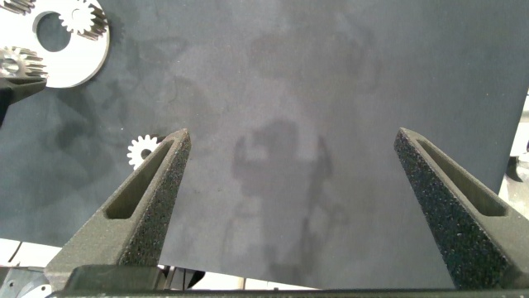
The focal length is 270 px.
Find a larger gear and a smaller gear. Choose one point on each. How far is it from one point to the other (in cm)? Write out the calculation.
Larger gear: pixel (85, 23), depth ≈ 31.6 cm
Smaller gear: pixel (144, 146), depth ≈ 33.4 cm
Gap across the image ≈ 15.8 cm
Depth gap = 33.4 - 31.6 = 1.8 cm
Distance = √(gap across the image² + depth gap²) = √(15.8² + 1.8²) = 15.9 cm
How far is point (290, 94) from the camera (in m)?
0.356
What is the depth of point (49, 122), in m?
0.362
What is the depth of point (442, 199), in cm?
9.0
